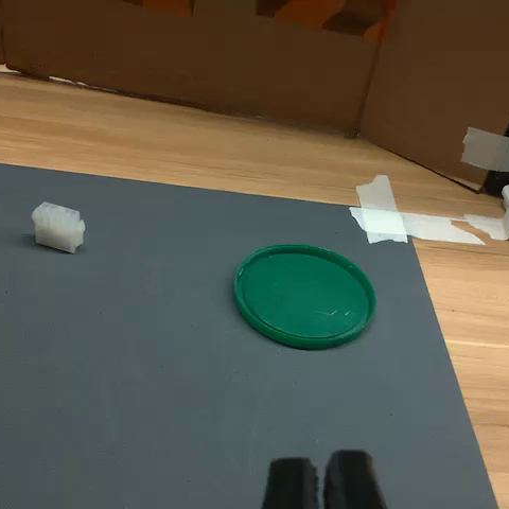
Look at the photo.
How wide do my fingers need to spread to hold the green lid?
[A] 0.041 meters
[B] 0.019 meters
[C] 0.009 meters
[D] 0.089 meters
=> D
How wide must the gripper open to fit around the white terminal?
[A] 0.005 meters
[B] 0.030 meters
[C] 0.009 meters
[D] 0.017 meters
=> B
what is distance of the green lid to the camera
[A] 0.229 meters
[B] 0.396 meters
[C] 0.683 meters
[D] 1.179 meters
=> B
